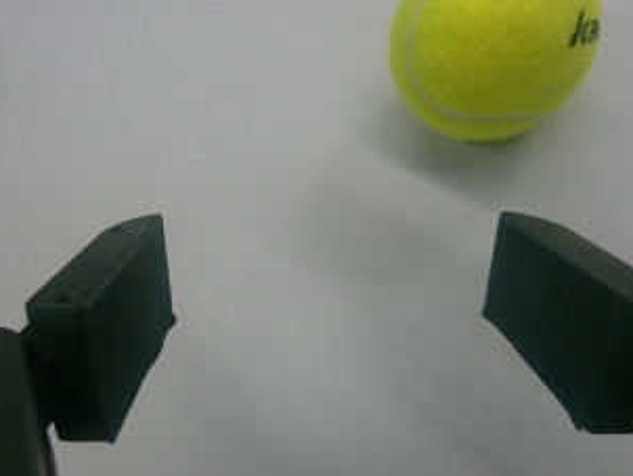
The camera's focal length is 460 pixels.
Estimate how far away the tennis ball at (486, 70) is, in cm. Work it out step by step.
True span: about 5.8 cm
Edge pixels: (393, 70), (585, 70)
Span in pixels = 585 - 393 = 192 px
Distance from the camera = focal length * true span / span in pixels = 460 * 5.8 / 192 = 13.9 cm
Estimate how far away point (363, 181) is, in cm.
18.8
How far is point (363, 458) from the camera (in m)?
0.15
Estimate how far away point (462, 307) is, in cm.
15.8
